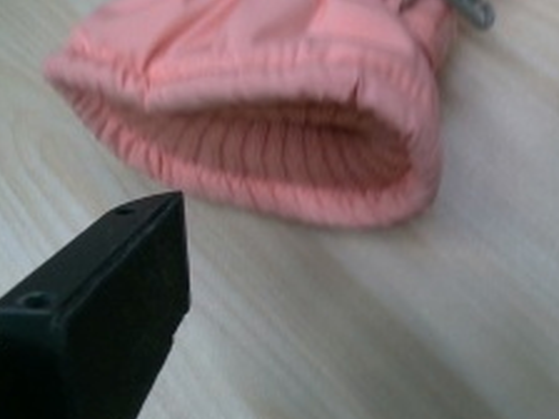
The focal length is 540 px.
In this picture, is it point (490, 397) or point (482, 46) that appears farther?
point (482, 46)

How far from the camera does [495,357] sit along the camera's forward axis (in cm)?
12.8

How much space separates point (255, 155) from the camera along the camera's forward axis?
14.6 centimetres

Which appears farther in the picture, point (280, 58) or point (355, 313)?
point (355, 313)

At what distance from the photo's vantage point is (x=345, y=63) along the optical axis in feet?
0.350

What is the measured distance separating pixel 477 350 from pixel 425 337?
0.043ft

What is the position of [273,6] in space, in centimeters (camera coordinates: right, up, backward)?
(-0.1, 4.5, -12.0)

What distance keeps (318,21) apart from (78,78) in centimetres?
5.7

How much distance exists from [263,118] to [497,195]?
6.6 cm

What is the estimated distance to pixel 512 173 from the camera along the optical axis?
0.141 m

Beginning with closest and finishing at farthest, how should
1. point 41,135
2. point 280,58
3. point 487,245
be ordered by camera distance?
point 280,58 < point 487,245 < point 41,135

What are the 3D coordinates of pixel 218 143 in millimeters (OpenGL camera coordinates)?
(-16, 18, -147)

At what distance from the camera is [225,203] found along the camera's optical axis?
15.8cm

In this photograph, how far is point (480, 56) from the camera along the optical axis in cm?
15.6

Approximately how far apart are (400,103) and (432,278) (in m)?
0.052

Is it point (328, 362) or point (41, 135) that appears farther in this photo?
point (41, 135)

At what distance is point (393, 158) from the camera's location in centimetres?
13.0

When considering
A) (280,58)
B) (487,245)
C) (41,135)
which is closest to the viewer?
(280,58)

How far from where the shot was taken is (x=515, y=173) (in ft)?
0.464

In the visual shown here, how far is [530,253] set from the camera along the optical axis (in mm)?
134

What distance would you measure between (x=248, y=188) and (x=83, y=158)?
57 mm

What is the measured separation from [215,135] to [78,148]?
0.175 ft

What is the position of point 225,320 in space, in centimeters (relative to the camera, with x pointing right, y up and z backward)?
(-1.3, -2.9, -14.7)
